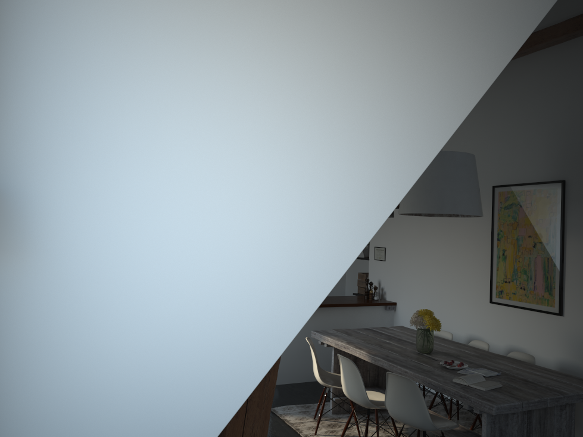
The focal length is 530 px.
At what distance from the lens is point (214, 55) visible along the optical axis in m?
1.13

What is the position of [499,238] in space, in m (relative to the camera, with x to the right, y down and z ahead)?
(2.06, 0.20, 5.21)

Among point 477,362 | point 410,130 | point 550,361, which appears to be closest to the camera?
point 410,130

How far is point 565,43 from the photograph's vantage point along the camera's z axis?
467cm

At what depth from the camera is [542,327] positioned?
15.6ft

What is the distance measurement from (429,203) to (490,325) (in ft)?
6.12

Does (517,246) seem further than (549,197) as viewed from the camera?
Yes

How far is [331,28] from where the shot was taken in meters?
1.26

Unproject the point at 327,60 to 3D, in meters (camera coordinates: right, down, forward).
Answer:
(0.09, -0.37, 1.25)

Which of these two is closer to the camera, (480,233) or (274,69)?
(274,69)

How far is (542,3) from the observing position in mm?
1559

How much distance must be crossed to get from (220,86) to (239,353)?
58 cm

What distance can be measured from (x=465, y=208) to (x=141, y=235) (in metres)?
3.53

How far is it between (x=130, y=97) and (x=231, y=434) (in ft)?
3.78

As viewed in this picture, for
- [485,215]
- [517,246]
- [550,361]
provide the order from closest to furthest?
[550,361] < [517,246] < [485,215]

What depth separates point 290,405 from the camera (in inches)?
212

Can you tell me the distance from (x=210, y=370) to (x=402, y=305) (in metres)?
5.76

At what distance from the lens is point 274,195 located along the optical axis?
1.19 meters

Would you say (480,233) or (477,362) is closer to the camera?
(477,362)

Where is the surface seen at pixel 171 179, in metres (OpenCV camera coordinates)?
(-0.25, -0.08, 1.09)

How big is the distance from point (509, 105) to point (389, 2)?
437 centimetres

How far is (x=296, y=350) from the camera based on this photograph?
6175mm

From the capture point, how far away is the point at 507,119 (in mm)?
5232
